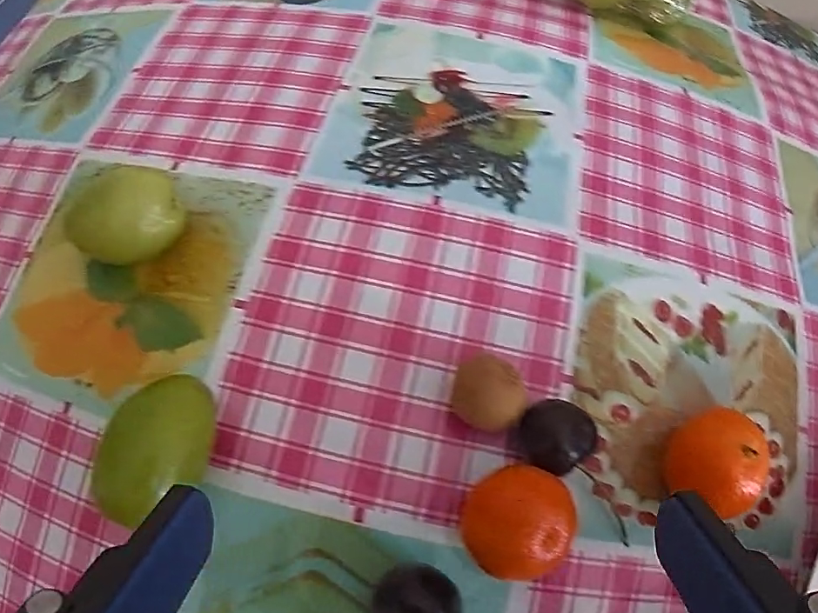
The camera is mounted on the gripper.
Taking horizontal pixel position as a number rising toward the right, does the green mango score higher than the brown kiwi? no
Which side of the green apple do I nudge, right or left, so it ends up closer to the middle of the image? left
Suppose the arm on whichever side of the frame is closer handles the green mango. Is that the left-side arm? yes
If you extend the line from the brown kiwi through the green apple beyond the green apple, does it keep heading right or left horizontally? left
